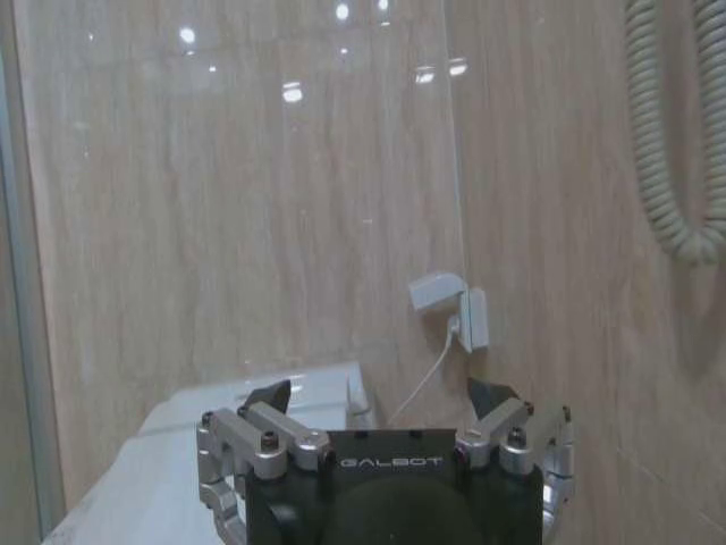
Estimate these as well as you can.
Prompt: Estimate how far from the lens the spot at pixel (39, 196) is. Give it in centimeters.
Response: Approx. 89.0 cm.

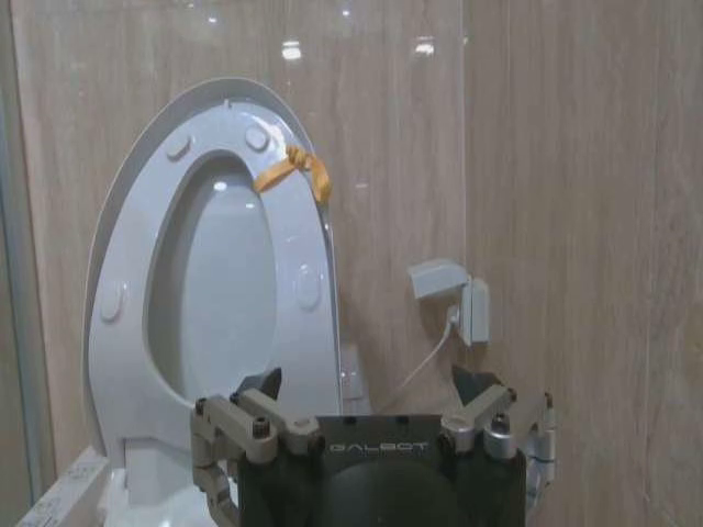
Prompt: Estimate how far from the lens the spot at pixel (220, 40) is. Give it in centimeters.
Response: Approx. 81.6 cm.

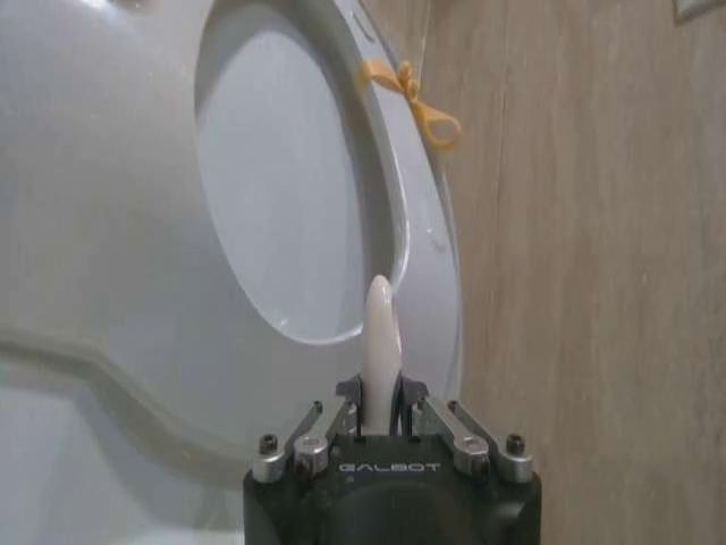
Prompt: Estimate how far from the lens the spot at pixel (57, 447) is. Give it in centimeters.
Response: Approx. 18.9 cm.

